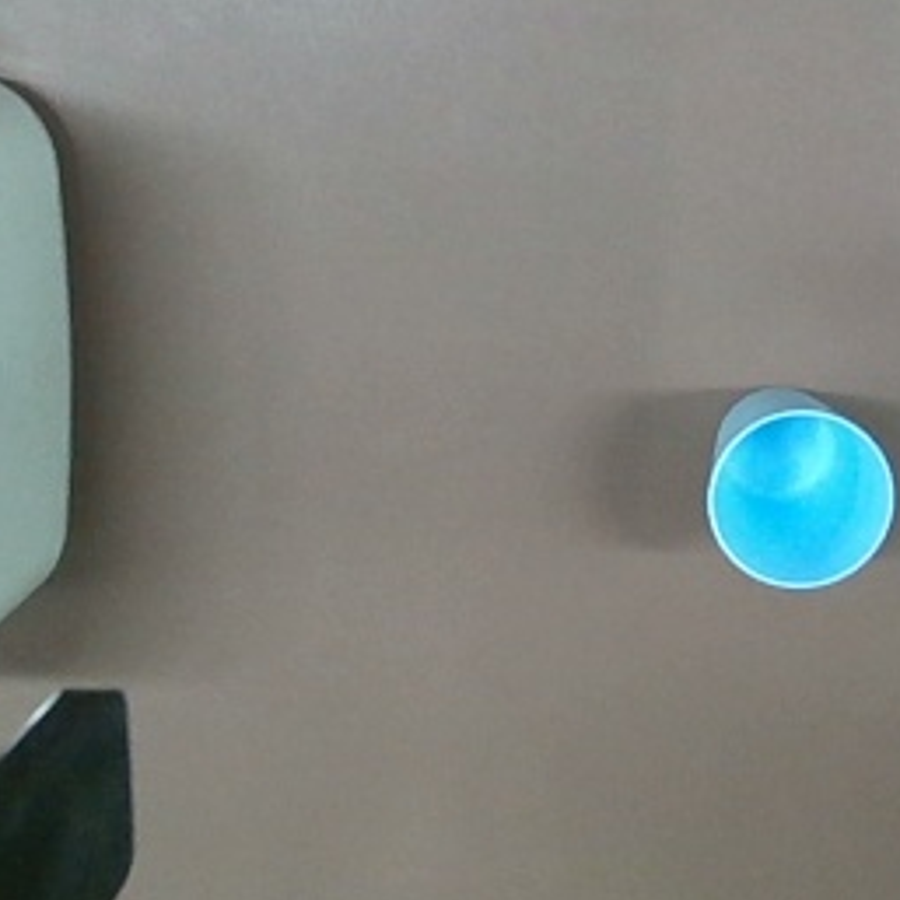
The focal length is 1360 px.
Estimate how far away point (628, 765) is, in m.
0.669
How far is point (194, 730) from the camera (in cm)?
66.6
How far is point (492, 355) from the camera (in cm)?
64.0
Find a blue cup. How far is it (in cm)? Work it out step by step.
Pixel: (803, 478)
Opposite edges: (709, 488), (894, 488)
Span in pixels = 894 - 709 = 185 px
Physical span ≈ 8.5 cm
Depth = focal length · physical span / span in pixels = 1360 · 8.5 / 185 = 62.5 cm
